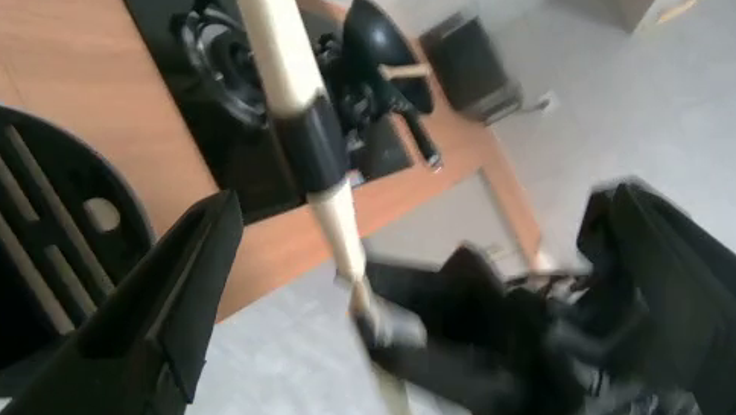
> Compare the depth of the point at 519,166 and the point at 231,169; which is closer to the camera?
point at 231,169
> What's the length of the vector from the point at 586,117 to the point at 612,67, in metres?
0.20
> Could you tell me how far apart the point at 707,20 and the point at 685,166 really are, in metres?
0.51
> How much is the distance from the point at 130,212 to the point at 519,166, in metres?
1.90
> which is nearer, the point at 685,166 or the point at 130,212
point at 130,212
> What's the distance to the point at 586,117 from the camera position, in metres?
1.87
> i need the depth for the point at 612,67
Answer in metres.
1.81
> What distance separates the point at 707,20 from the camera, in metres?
1.67
